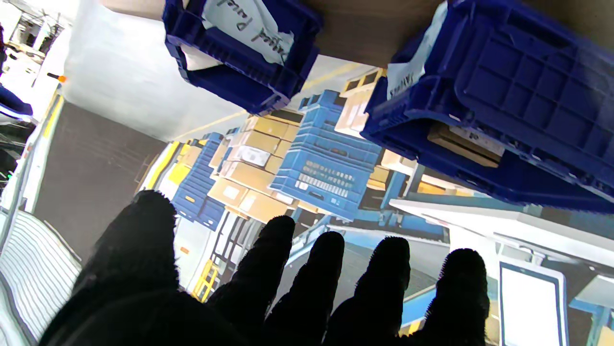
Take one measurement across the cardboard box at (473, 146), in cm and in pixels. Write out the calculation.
Actual size ~ 10.6 cm
Opposite edges: (432, 128), (500, 158)
Size in the image = sqrt((500 - 432)**2 + (158 - 128)**2) = 74 px
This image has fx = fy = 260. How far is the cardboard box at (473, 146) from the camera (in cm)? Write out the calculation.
Distance = focal length * actual size / size in the image = 260 * 10.6 / 74 = 37.2 cm
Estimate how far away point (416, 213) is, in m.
0.474
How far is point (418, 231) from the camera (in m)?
0.464
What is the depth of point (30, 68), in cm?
364.9
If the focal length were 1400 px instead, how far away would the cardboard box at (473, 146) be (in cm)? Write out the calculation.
Distance = focal length * actual size / size in the image = 1400 * 10.6 / 74 = 200.5 cm
